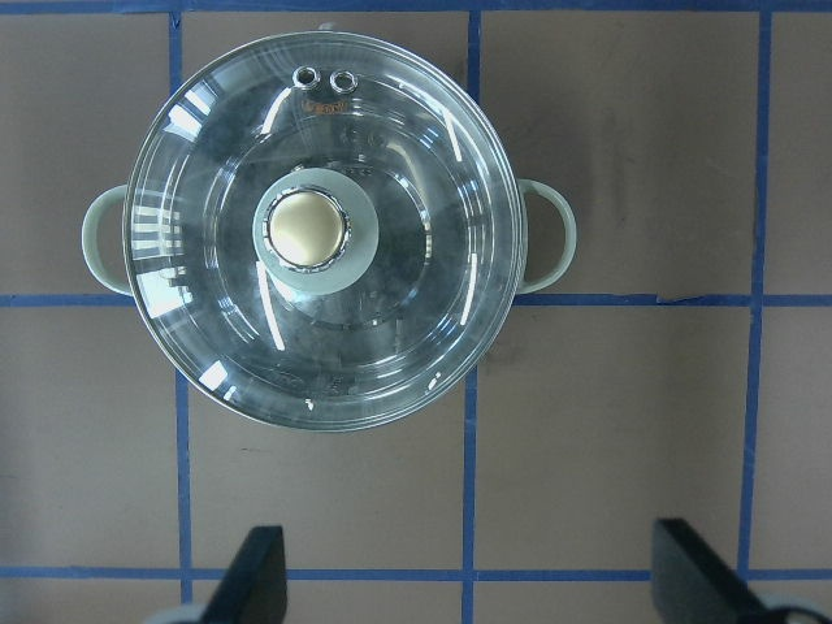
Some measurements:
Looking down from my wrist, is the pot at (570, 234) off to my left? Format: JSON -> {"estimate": false}
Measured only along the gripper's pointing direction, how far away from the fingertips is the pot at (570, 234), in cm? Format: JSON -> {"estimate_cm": 21.4}
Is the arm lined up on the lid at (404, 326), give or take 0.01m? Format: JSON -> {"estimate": false}
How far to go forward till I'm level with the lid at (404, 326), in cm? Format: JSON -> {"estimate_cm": 27.6}
